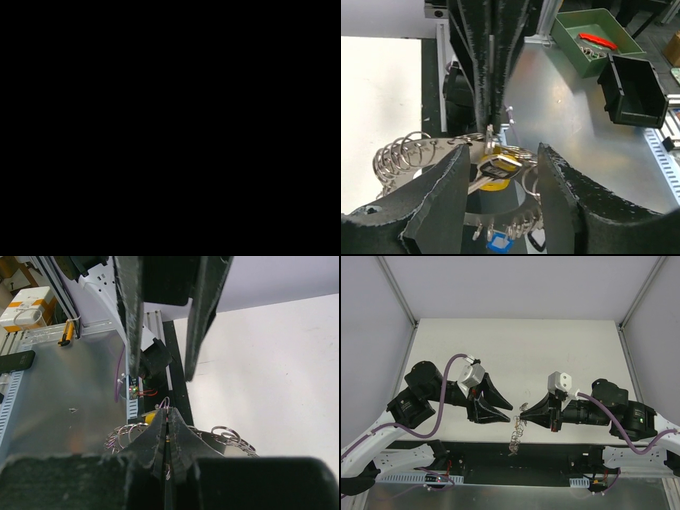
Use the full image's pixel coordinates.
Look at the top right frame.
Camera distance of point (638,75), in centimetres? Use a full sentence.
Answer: Point (638,75) appears at a camera distance of 78.1 cm.
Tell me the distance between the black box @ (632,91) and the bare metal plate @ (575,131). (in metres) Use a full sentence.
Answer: Measured point to point, the black box @ (632,91) and the bare metal plate @ (575,131) are 0.210 m apart.
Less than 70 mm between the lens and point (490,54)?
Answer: no
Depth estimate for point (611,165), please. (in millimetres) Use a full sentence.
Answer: The z-distance from the camera to point (611,165) is 664 mm.
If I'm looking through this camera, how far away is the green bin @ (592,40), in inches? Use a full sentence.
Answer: In this image, the depth of the green bin @ (592,40) is roughly 35.2 in.
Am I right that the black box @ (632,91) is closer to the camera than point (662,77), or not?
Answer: yes
